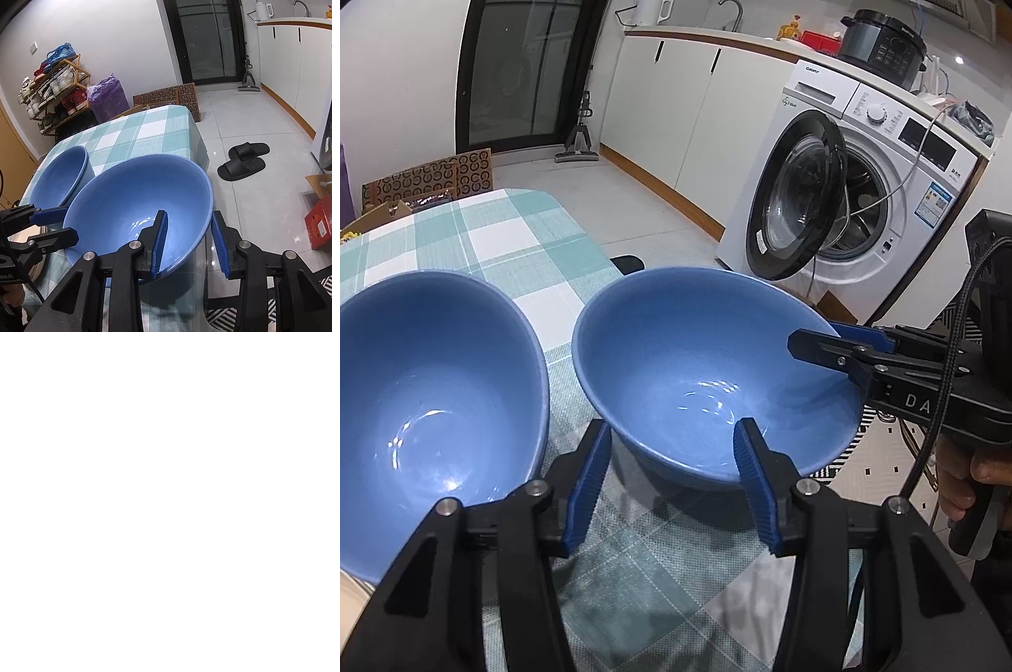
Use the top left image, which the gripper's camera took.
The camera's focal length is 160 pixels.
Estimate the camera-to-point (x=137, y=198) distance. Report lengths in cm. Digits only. 21.9
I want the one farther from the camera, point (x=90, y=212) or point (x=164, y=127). point (x=164, y=127)
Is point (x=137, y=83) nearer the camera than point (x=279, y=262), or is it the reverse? point (x=279, y=262)
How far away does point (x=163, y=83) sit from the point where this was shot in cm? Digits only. 110.0
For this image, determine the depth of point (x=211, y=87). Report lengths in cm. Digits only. 164.2
